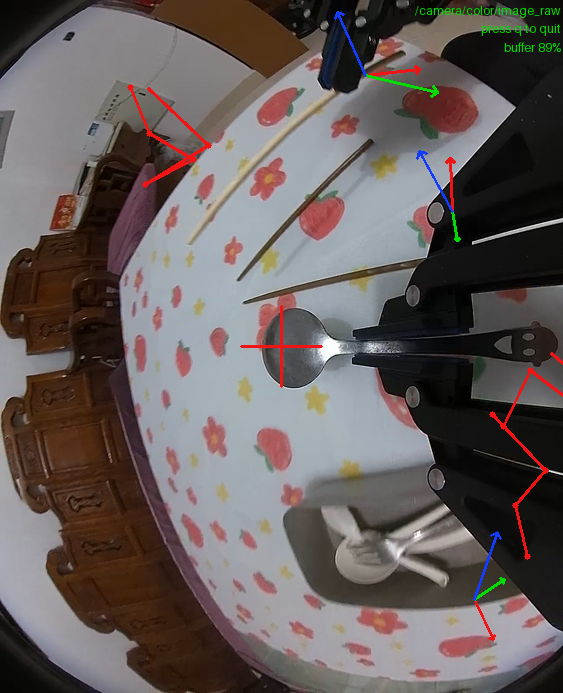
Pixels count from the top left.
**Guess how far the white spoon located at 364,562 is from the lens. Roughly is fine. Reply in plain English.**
Maybe 175mm.

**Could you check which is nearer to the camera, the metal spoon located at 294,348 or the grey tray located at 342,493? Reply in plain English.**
That would be the metal spoon.

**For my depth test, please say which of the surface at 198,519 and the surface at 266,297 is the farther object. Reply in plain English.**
The more distant is the surface at 198,519.

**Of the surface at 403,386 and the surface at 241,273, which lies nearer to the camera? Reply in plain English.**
The surface at 403,386 sits closer.

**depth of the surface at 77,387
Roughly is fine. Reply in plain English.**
I'd estimate 888mm.

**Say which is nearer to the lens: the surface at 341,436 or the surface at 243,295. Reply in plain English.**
Pretty sure it's the surface at 341,436.

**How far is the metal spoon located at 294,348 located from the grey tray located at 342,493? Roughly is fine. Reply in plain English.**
Straight line: 124mm.

